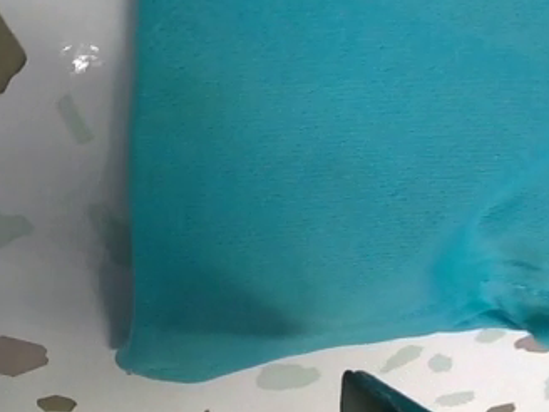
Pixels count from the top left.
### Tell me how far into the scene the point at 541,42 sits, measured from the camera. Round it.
16 centimetres

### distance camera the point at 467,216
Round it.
17 centimetres

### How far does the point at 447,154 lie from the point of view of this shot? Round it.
16 centimetres

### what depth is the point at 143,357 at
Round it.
15 centimetres

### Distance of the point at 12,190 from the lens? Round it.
13 centimetres

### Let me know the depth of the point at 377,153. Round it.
15 centimetres

